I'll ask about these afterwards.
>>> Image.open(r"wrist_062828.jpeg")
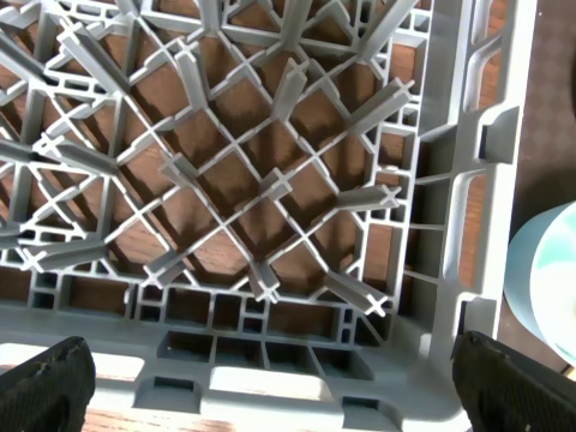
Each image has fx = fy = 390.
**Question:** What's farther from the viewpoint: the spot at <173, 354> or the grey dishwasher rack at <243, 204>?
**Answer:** The grey dishwasher rack at <243, 204>.

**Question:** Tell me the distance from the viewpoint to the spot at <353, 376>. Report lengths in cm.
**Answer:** About 24.6 cm.

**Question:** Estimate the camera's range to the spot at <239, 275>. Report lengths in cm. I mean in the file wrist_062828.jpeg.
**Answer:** About 26.7 cm.

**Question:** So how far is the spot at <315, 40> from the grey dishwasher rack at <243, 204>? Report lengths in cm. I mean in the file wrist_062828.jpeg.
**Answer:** About 12.1 cm.

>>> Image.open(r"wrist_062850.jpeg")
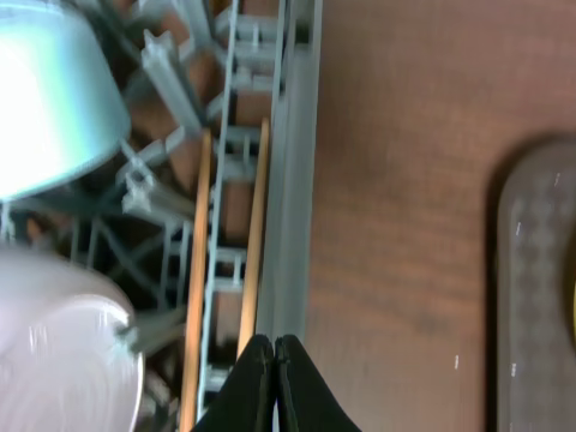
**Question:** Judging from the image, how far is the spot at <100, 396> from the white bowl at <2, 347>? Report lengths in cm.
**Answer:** About 5.0 cm.

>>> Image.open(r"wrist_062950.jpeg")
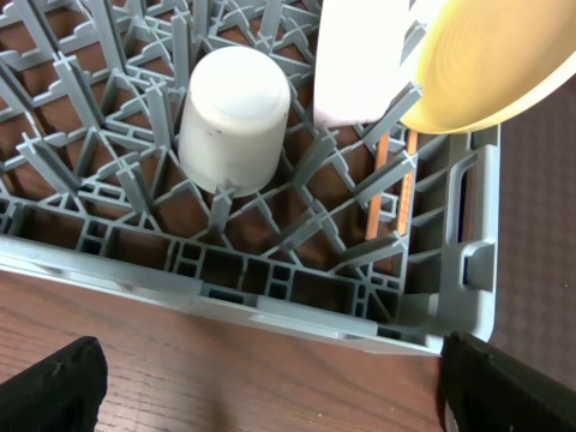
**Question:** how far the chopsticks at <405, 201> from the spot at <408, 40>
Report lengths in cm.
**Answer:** About 12.0 cm.

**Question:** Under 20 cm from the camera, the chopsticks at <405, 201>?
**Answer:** No.

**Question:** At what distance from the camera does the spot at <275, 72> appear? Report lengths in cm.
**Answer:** About 22.6 cm.

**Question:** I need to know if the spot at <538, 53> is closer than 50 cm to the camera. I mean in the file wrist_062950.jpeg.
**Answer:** Yes.

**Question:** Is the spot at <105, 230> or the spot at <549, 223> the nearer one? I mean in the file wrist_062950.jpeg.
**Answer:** The spot at <105, 230>.

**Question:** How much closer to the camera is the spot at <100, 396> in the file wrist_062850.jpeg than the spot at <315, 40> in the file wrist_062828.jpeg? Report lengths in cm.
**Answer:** 12.1 cm.

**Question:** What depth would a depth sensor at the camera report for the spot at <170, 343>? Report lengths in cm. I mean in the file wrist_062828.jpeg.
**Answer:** About 25.1 cm.

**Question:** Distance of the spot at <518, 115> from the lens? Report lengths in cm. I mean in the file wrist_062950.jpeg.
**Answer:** About 39.0 cm.

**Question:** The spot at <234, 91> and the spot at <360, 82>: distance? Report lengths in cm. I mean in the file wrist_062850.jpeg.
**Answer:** About 7.8 cm.

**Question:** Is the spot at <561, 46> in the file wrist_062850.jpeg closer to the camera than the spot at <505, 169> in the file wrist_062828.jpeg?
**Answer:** No.

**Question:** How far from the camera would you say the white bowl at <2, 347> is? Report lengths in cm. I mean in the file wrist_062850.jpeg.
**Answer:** About 10.4 cm.

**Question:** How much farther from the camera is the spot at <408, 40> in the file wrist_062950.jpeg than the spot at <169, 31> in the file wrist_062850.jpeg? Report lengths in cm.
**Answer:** 5.0 cm.

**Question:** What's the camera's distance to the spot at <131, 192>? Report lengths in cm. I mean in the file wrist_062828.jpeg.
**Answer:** About 25.5 cm.

